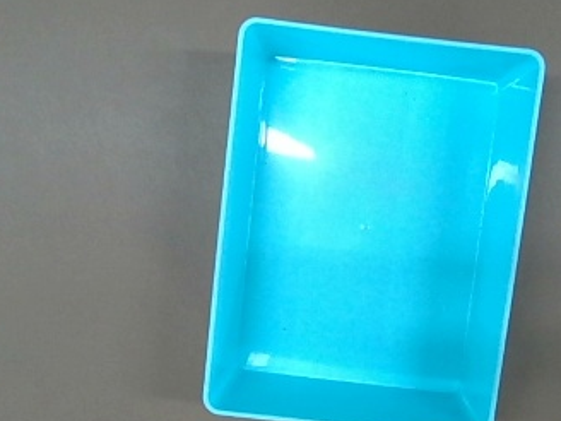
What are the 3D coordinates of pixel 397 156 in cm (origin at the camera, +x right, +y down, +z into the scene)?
(11.1, -5.0, 62.3)

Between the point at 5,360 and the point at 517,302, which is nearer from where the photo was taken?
the point at 517,302

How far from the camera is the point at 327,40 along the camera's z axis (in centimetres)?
54.9

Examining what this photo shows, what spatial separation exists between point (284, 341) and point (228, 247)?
0.13m

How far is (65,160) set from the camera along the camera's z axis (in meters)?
0.65

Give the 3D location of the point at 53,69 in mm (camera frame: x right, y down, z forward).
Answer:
(-209, -130, 646)

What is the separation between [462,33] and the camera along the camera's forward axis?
61.4 cm

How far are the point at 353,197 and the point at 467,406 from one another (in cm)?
22.2

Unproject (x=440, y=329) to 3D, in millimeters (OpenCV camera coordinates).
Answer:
(155, 115, 627)

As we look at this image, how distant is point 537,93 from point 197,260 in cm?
34.0

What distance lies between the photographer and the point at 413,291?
62.7 cm

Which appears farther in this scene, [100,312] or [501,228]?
[100,312]

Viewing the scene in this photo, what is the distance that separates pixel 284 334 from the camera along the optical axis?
2.098ft

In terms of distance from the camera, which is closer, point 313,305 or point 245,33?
point 245,33

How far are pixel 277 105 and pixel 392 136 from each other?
0.11 m

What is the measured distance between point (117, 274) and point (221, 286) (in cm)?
13.6

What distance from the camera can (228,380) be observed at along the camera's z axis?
0.60m

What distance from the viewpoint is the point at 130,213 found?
646 mm

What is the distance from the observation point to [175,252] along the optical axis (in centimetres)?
64.4

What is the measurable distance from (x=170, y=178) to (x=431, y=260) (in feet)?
0.85

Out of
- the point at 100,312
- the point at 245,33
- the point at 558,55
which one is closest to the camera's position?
the point at 245,33

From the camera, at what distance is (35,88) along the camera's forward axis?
0.65 m

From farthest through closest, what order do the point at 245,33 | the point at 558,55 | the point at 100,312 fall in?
the point at 100,312
the point at 558,55
the point at 245,33
